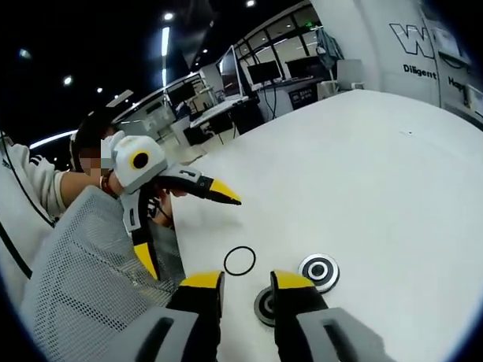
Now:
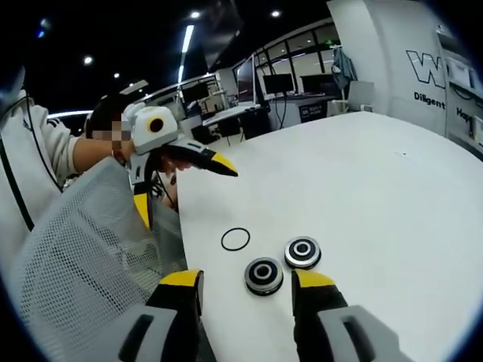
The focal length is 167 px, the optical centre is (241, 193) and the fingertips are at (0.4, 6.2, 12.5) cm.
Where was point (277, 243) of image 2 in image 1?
[286, 262]
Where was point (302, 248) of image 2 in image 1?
[318, 270]
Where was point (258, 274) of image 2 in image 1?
[269, 307]
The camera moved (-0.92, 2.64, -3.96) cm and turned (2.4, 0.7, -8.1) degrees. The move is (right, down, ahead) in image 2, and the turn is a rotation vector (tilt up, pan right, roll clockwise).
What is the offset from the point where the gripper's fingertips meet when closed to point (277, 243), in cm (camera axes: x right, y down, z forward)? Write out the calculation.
Same point in image 1: (286, 262)
Lens distortion: too large to triangulate
Estimated depth ≈ 21.4 cm
Right of the camera ≈ 4.8 cm
Down from the camera ≈ 6.8 cm
From the fingertips = (right, down, depth) − fingertips = (4.8, 6.8, 21.4) − (0.4, 6.2, 12.5) = (4.4, 0.6, 8.9) cm
Would closing now pinch that exact spot? no
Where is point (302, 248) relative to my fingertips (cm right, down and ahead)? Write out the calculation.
Same point in image 1: (318, 270)
Lens distortion: too large to triangulate
Estimated depth ≈ 17.5 cm
Right of the camera ≈ 7.0 cm
Down from the camera ≈ 6.3 cm
From the fingertips = (right, down, depth) − fingertips = (7.0, 6.3, 17.5) − (0.4, 6.2, 12.5) = (6.6, 0.1, 5.0) cm
Would closing now pinch that exact spot? no
